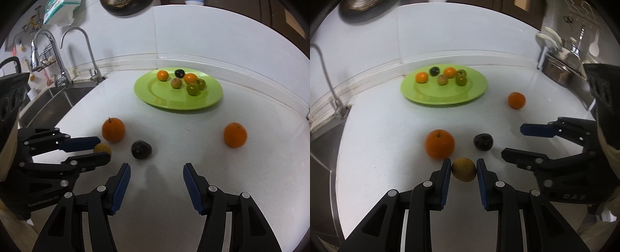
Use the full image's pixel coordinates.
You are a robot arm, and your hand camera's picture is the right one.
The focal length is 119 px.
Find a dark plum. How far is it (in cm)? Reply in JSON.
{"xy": [483, 142], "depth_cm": 15.9}
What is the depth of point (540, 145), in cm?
19.0
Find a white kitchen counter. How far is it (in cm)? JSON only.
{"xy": [383, 147], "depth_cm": 16.1}
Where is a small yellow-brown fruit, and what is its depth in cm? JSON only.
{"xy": [463, 169], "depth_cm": 11.3}
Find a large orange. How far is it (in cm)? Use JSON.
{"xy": [439, 144], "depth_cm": 14.0}
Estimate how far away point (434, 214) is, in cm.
11.2
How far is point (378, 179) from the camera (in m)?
0.13
